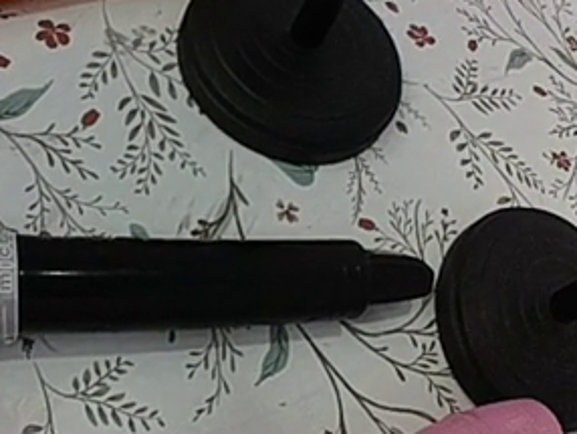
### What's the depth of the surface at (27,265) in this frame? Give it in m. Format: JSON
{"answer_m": 0.209}

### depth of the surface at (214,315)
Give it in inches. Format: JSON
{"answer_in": 9.4}

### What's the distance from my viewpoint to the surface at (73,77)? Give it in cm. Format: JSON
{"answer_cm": 28.5}

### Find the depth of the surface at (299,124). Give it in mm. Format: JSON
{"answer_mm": 296}

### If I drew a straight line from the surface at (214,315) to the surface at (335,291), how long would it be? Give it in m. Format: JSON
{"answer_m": 0.047}

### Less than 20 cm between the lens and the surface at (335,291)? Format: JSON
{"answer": false}

